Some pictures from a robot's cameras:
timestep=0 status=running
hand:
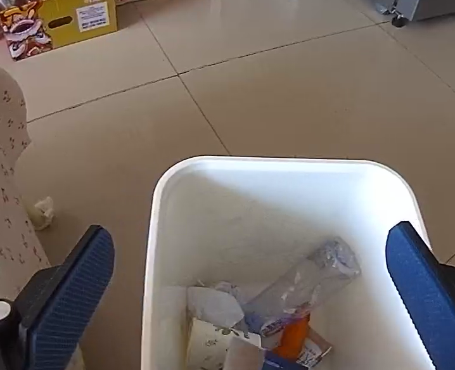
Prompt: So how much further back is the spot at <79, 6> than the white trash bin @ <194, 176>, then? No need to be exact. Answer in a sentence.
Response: The depth gap between the white trash bin @ <194, 176> and the farther spot at <79, 6> is 17 inches.

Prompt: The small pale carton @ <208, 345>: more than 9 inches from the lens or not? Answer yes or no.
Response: yes

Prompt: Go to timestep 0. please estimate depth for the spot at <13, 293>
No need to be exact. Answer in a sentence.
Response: The range from the camera to the spot at <13, 293> is 9 inches.

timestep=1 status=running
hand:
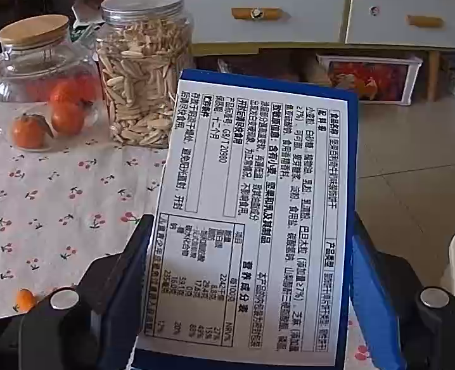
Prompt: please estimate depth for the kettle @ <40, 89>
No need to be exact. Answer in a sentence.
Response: Along the camera's viewing axis, the kettle @ <40, 89> is 14 inches out.

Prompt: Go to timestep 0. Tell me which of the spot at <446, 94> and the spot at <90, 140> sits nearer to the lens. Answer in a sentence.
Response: Between the spot at <446, 94> and the spot at <90, 140>, the one more in the foreground is the spot at <90, 140>.

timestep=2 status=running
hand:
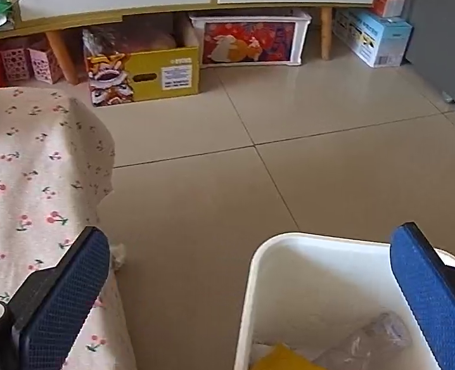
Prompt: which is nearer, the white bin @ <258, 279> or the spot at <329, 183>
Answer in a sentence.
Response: Between the spot at <329, 183> and the white bin @ <258, 279>, the nearer to the camera turns out to be the white bin @ <258, 279>.

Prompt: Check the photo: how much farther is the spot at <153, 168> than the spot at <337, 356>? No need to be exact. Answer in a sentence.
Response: The range offset of the spot at <153, 168> beyond the spot at <337, 356> is 13 inches.

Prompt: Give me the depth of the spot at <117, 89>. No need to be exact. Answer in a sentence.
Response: The depth of the spot at <117, 89> is 35 inches.

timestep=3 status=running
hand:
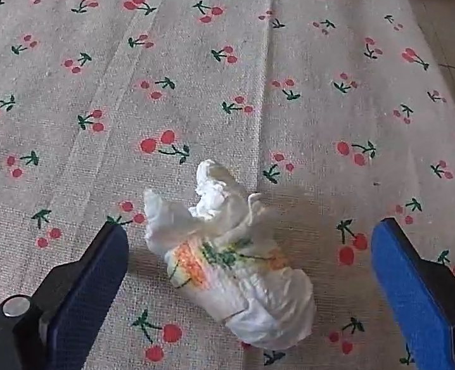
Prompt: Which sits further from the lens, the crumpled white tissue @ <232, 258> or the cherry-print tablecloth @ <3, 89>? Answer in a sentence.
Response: Of the two, the cherry-print tablecloth @ <3, 89> and the crumpled white tissue @ <232, 258>, the farther is the cherry-print tablecloth.

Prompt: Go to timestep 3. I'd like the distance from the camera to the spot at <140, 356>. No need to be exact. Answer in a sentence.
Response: The distance from the camera to the spot at <140, 356> is 4 inches.

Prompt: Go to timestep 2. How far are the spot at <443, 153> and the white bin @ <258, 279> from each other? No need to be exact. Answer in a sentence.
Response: The real-world distance between the spot at <443, 153> and the white bin @ <258, 279> is approximately 29 inches.

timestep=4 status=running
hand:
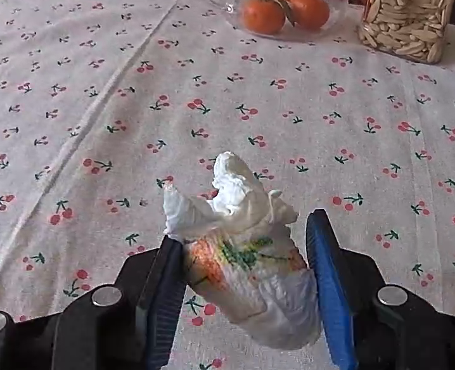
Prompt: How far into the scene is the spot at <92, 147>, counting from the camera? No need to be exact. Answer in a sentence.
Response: Seen from the camera, the spot at <92, 147> lies at a depth of 10 inches.

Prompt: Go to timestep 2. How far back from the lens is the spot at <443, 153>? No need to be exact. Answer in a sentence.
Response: The distance from the camera to the spot at <443, 153> is 34 inches.

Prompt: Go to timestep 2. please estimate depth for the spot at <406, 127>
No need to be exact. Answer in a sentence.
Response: Measured from the camera, the spot at <406, 127> is 36 inches away.

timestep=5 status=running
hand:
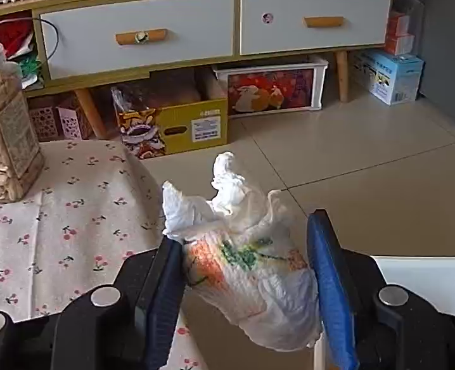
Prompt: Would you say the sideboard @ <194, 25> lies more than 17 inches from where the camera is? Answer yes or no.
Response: yes

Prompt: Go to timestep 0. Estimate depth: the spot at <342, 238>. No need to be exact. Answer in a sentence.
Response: The range from the camera to the spot at <342, 238> is 16 inches.

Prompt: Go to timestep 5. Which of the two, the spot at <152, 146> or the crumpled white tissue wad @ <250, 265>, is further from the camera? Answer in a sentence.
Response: Out of the spot at <152, 146> and the crumpled white tissue wad @ <250, 265>, the one further from the camera is the spot at <152, 146>.

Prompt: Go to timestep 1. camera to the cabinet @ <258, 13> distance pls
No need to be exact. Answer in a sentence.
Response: Seen from the camera, the cabinet @ <258, 13> lies at a depth of 34 inches.

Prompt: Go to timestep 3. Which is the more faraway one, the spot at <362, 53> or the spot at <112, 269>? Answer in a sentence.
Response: Seen from the camera, of the spot at <362, 53> and the spot at <112, 269> the further one is the spot at <362, 53>.

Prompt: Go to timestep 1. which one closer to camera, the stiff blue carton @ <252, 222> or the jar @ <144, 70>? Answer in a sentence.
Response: Of the stiff blue carton @ <252, 222> and the jar @ <144, 70>, nearest the camera position is the stiff blue carton.

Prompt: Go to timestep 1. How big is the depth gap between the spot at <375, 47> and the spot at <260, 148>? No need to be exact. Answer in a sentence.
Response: From the viewpoint, the spot at <375, 47> is farther than the spot at <260, 148> by approximately 34 inches.

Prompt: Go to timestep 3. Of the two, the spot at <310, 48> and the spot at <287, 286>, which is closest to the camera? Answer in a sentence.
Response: Of the spot at <310, 48> and the spot at <287, 286>, nearest the camera position is the spot at <287, 286>.

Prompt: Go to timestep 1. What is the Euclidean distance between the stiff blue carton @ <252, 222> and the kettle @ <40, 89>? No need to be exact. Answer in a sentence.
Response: The 3D distance between the stiff blue carton @ <252, 222> and the kettle @ <40, 89> comes to 14 inches.

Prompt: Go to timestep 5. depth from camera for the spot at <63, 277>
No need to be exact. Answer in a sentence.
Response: The estimated depth of the spot at <63, 277> from the camera is 12 inches.

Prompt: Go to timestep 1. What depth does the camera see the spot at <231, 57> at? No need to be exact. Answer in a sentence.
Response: Measured from the camera, the spot at <231, 57> is 39 inches away.

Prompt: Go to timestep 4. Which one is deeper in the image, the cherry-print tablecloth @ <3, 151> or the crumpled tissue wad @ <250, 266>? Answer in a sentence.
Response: Between the crumpled tissue wad @ <250, 266> and the cherry-print tablecloth @ <3, 151>, the greater distance from the camera belongs to the cherry-print tablecloth.

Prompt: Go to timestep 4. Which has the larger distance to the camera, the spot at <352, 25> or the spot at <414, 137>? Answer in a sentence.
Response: As for the spot at <352, 25> and the spot at <414, 137>, the farther away is the spot at <352, 25>.

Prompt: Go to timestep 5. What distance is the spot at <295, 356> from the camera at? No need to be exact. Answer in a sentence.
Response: The camera sees the spot at <295, 356> at a depth of 22 inches.

